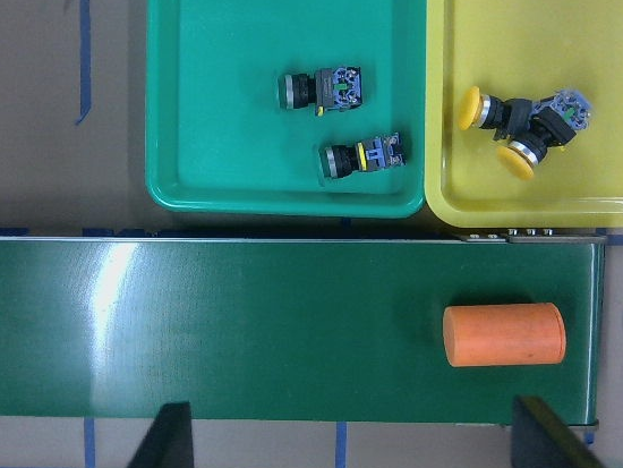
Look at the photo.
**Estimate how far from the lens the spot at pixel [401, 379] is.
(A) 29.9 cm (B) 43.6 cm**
(B)

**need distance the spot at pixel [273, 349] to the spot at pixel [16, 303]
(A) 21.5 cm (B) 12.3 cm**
(A)

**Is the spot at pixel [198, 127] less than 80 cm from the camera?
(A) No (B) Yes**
(B)

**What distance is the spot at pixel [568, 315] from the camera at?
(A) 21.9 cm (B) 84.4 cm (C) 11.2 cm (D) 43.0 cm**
(D)

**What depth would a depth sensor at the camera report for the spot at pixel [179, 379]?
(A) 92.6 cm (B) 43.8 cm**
(B)

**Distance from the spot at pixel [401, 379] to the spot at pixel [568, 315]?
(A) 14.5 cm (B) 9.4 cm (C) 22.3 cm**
(A)

